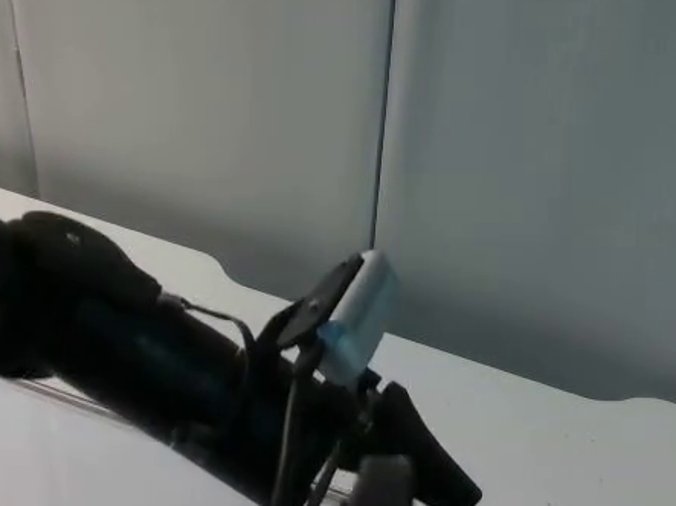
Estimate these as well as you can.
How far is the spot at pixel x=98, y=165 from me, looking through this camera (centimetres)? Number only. 96.2
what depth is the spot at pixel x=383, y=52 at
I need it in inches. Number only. 29.2
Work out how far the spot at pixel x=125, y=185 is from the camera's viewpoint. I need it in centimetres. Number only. 95.7
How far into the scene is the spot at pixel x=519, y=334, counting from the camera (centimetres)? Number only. 81.5
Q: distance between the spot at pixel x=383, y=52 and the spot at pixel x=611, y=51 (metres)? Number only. 0.180
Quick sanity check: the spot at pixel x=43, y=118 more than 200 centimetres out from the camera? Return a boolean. false
